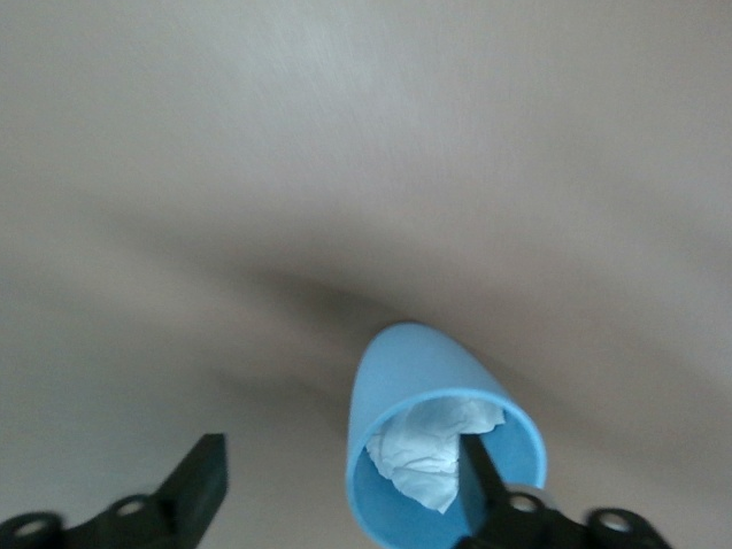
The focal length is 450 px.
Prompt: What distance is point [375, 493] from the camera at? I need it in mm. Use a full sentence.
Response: In this image, the depth of point [375, 493] is roughly 203 millimeters.

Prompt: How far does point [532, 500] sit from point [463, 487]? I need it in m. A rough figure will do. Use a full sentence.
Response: The vector from point [463, 487] to point [532, 500] has a length of 0.04 meters.

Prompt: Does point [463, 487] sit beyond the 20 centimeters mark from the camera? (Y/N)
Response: N

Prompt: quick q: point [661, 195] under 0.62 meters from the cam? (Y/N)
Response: Y

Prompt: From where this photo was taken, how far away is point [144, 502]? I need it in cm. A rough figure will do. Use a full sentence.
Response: Point [144, 502] has a depth from the camera of 11 centimeters.

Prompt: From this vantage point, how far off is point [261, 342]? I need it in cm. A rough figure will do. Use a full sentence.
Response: Point [261, 342] has a depth from the camera of 26 centimeters.

